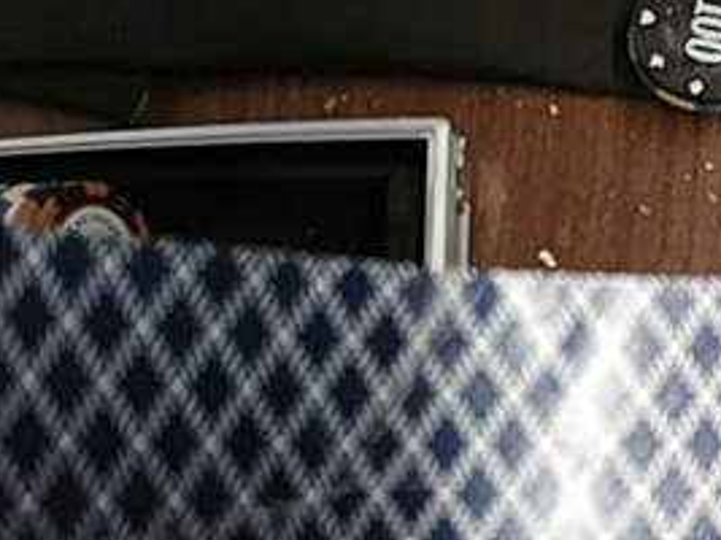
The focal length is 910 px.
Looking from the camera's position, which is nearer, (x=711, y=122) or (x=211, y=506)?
(x=211, y=506)

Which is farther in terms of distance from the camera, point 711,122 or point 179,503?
point 711,122

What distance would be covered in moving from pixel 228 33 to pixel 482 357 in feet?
0.733

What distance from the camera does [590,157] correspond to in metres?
0.229

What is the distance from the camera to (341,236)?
0.781ft

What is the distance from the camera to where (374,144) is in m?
0.214

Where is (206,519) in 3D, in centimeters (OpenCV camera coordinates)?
(-0.8, 1.3, 4.7)

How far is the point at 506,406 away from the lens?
0.051 metres

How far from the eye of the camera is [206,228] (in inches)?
9.94

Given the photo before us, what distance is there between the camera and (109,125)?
0.915 feet

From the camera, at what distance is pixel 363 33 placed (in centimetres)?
24.6

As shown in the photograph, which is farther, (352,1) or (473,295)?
(352,1)

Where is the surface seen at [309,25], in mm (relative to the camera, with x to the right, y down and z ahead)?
(-15, -69, 251)

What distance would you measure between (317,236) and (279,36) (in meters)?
0.060

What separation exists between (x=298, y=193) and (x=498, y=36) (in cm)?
6.8

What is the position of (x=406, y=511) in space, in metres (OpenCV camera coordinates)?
(0.003, 0.014, 0.050)

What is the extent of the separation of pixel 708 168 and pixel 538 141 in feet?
0.148

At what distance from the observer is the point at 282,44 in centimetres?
25.3

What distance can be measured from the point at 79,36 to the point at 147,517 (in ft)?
0.825

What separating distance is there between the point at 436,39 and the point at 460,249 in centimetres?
6.2

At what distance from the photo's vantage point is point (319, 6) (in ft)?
0.823

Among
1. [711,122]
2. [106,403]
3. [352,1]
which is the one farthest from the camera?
[352,1]

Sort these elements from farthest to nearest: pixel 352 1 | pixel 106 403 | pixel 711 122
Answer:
pixel 352 1 → pixel 711 122 → pixel 106 403
